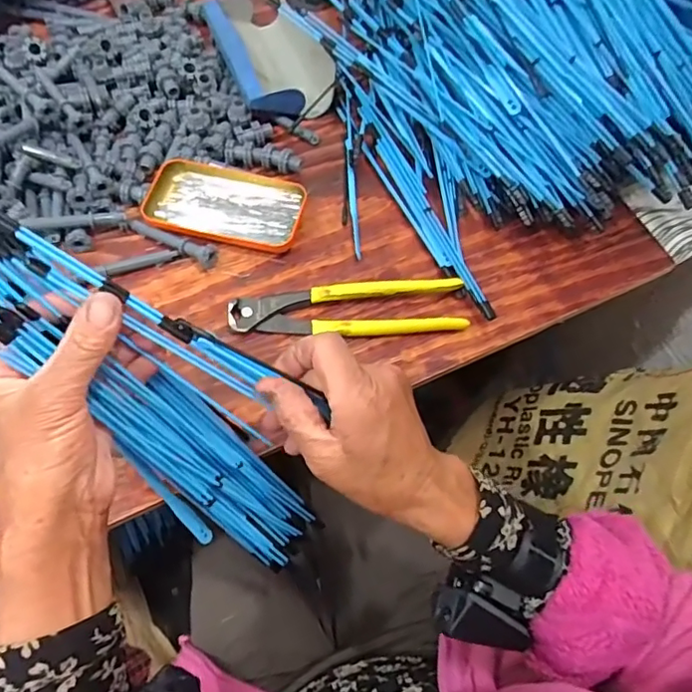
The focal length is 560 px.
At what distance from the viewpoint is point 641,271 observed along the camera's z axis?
533 mm

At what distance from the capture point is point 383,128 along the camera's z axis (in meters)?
0.556

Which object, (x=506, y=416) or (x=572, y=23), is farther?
(x=506, y=416)

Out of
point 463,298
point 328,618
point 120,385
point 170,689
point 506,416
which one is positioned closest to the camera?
point 170,689

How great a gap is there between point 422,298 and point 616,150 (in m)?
0.211

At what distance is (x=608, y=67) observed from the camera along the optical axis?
1.658ft

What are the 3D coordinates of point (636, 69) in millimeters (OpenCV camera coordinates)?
(265, -252, 505)

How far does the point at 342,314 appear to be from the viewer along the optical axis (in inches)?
19.65

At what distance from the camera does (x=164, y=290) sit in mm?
511

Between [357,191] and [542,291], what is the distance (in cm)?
20.9

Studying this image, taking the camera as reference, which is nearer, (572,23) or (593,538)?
(593,538)

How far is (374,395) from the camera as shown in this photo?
318mm

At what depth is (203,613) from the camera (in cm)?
59.8

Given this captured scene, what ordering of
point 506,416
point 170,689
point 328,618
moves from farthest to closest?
point 506,416
point 328,618
point 170,689

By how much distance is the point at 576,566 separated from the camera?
350mm

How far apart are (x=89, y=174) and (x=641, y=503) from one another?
65.0 cm

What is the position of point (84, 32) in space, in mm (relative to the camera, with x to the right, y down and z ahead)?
(-301, -360, 641)

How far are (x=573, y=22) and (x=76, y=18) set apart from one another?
560mm

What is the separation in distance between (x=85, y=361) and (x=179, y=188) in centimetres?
31.3

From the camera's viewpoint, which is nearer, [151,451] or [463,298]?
[151,451]

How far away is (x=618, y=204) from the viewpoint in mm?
575

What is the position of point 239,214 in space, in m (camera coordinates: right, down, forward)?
(-0.105, -0.130, 0.548)

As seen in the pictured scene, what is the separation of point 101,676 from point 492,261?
17.49 inches
